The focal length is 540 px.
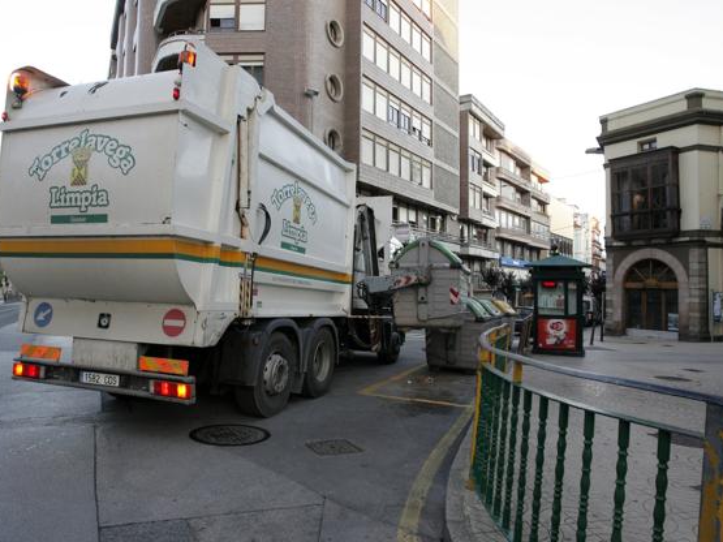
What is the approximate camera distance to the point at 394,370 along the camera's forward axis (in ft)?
37.1

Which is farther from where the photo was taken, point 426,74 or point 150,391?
point 426,74

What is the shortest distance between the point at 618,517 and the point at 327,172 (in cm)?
682

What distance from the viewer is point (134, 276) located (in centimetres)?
520

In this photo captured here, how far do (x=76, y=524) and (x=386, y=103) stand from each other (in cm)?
3209

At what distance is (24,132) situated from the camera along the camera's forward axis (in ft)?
18.6

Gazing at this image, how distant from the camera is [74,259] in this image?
5.39m

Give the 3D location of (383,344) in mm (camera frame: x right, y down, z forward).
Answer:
(472, 1572, 11553)

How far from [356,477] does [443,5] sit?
144 feet

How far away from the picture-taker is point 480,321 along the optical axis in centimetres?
1091

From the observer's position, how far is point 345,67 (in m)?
30.9

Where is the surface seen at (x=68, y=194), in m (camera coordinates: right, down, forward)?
(-2.93, -0.76, 5.38)

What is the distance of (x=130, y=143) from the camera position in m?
5.18

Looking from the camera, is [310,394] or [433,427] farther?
[310,394]

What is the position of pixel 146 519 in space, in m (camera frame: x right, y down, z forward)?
(-1.49, 1.72, 3.73)

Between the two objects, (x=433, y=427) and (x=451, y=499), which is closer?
(x=451, y=499)

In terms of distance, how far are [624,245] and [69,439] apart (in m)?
25.7

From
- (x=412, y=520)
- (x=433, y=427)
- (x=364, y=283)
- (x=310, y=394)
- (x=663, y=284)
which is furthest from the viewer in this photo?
(x=663, y=284)

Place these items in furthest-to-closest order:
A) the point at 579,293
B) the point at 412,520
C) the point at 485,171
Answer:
the point at 485,171 → the point at 579,293 → the point at 412,520

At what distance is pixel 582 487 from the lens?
2586mm

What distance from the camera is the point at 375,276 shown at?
34.3 ft

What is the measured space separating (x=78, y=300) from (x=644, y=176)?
85.2ft

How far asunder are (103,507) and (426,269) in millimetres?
7360
